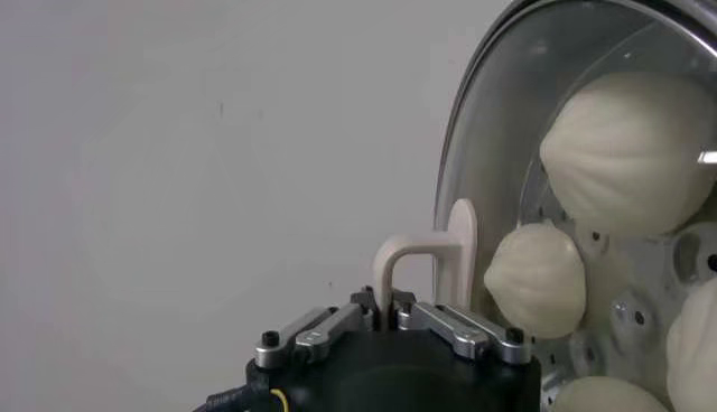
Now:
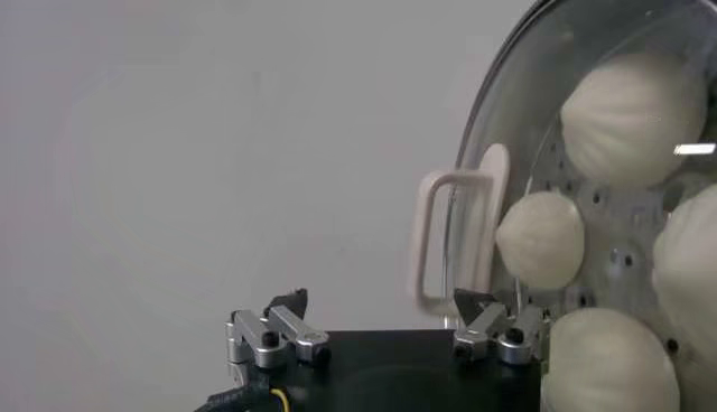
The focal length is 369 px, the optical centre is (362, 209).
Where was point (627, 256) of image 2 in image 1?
[638, 312]
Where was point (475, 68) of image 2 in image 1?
[457, 72]
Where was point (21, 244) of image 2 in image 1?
out of view
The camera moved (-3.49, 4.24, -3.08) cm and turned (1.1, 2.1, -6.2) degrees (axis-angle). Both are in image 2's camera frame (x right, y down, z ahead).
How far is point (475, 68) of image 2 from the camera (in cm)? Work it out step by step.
Same point in image 1: (457, 72)
Lens distortion: small
With the camera's turn undone = (457, 72) rotated by (-1.1, -2.1, 6.2) degrees = (456, 91)
Shift in y = 91 - 68 = 23 px
Pixels from centre = 91 - 209 = -118 px
Depth = (focal length · move down - pixels from centre · move ahead) / shift = (369 · 4.24 - (-118) · (-3.08)) / 23 = (1564.56 - 363.44) / 23 = 1201.12 / 23 = 52.2 cm
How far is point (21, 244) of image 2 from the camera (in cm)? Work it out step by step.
Same point in image 1: out of view, so can't triangulate
Estimated depth ≈ 49.8 cm
